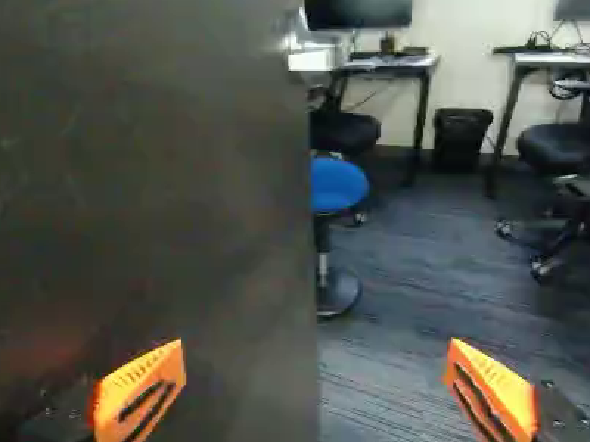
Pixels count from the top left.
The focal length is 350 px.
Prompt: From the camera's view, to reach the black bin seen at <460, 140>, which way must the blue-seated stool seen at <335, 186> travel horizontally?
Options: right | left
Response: right

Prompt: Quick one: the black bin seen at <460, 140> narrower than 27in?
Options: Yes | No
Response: Yes

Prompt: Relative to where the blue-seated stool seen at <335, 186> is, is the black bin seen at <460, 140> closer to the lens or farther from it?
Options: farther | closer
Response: farther

